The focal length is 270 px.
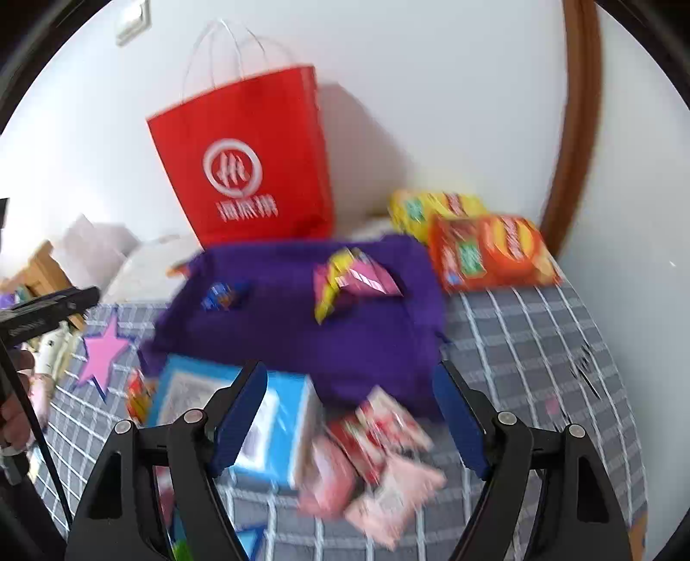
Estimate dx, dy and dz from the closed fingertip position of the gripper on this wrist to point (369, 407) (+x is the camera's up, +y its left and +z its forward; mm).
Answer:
(-62, -15, 86)

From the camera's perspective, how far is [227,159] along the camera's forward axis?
0.28 meters

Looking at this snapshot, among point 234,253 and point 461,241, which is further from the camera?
point 234,253

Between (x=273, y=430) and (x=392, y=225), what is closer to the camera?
(x=273, y=430)

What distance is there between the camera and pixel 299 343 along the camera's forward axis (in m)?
0.29

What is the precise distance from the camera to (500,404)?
21.5 centimetres

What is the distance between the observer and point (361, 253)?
295mm

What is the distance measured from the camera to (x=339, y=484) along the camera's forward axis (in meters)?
0.16

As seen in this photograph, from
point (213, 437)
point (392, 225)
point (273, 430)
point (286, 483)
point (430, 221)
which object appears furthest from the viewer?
point (392, 225)

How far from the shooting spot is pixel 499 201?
45.6 cm

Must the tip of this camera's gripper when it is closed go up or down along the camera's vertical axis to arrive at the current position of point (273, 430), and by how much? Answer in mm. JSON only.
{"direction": "down", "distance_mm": 64}

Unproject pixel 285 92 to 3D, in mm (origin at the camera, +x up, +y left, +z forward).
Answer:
(223, 72, 227)

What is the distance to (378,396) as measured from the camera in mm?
212

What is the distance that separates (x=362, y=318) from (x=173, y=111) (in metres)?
0.36

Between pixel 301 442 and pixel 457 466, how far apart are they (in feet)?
0.46

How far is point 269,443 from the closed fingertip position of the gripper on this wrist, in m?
0.10

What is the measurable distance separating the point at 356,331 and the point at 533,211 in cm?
48.8

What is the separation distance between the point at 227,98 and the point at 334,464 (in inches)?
15.04

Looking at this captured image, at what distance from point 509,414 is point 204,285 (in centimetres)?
39.3

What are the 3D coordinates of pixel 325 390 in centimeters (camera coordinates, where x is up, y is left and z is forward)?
(-8.4, 2.2, 21.9)

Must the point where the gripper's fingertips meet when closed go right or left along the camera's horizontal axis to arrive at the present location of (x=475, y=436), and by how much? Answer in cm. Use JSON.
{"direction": "right", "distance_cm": 3.7}

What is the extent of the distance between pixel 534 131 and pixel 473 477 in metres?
0.54

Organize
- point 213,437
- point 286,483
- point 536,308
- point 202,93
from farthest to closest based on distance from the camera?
1. point 536,308
2. point 202,93
3. point 286,483
4. point 213,437

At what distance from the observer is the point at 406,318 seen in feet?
0.96

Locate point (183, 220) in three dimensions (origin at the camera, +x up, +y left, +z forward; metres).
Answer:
(0.158, 0.361, 0.477)

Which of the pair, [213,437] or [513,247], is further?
[513,247]

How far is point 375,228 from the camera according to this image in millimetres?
437
